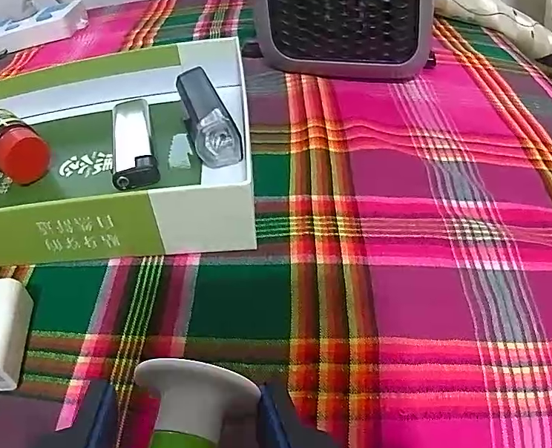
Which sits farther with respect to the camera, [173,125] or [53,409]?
[173,125]

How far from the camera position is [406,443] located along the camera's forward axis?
126 mm

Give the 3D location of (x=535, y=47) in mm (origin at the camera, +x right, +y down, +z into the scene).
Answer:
(300, -202, 426)

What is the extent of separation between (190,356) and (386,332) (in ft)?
0.228

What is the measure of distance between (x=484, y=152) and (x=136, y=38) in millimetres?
312

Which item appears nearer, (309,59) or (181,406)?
(181,406)

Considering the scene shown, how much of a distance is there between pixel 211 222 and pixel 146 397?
7.0 centimetres

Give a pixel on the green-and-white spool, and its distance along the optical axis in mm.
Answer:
(188, 426), 98 mm

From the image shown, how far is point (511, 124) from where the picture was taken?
26.1 cm

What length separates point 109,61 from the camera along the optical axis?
26.4 centimetres

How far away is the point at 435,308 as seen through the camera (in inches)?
6.40

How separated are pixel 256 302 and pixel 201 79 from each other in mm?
133

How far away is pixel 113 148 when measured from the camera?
22.9 cm

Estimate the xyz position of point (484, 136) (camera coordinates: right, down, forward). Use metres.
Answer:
(0.126, -0.053, 0.249)

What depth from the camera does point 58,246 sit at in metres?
0.175

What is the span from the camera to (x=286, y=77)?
0.973 feet

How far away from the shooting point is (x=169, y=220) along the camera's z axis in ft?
0.558

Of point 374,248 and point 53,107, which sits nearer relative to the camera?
point 374,248
